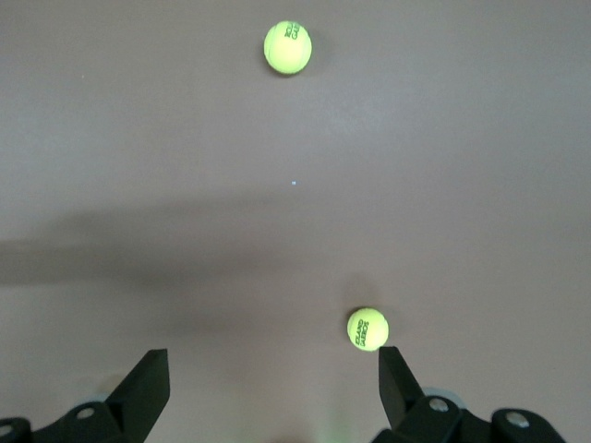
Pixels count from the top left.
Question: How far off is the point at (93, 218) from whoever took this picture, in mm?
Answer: 592 mm

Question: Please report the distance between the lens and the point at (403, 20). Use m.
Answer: 0.534 m

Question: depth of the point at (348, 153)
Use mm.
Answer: 574 mm

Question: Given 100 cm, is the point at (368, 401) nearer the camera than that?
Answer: yes

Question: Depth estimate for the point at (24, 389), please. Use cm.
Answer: 65.5 cm

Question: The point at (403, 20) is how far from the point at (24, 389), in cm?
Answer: 91.1 cm

